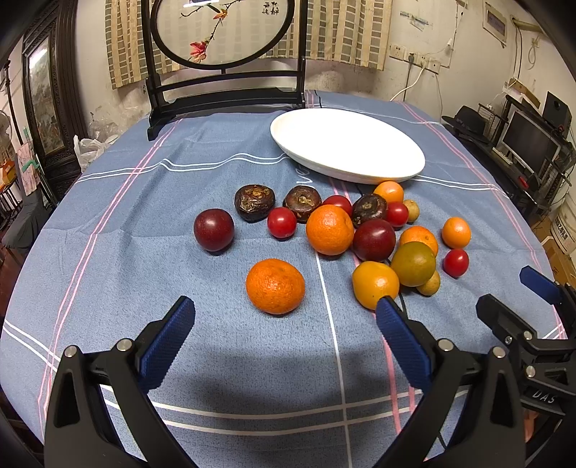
### To grasp the lone tangerine, what opening width is needed? Measure in mm. Just the number.
43

### What depth would a depth sensor at the camera report for the greenish orange? Measure in mm. Just the number.
152

### Work out how far the empty white plate is from the camera's viewpoint. Measure in mm. Just the number.
350

